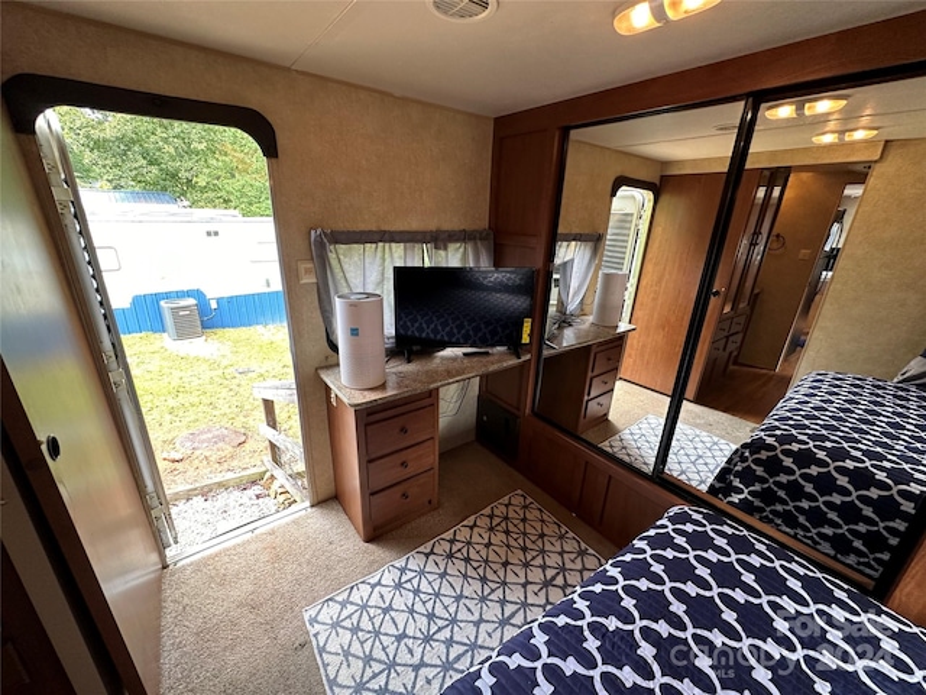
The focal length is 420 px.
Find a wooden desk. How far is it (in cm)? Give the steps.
Location: (395, 435)
Endpoints: (347, 516), (449, 348)
Apparent span = √((449 − 347)² + (516 − 348)²) = 197 px
Real span ≈ 103.9 cm
Distance = focal length × real span ÷ apparent span = 420 × 103.9 ÷ 197 = 221.5 cm
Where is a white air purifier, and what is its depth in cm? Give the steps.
Location: (360, 339)
Endpoints: (356, 293), (365, 387)
Apparent span = √((365 − 356)² + (387 − 293)²) = 94 px
Real span ≈ 45.3 cm
Distance = focal length × real span ÷ apparent span = 420 × 45.3 ÷ 94 = 202.4 cm
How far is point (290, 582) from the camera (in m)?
2.032
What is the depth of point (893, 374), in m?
1.629
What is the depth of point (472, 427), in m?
3.123
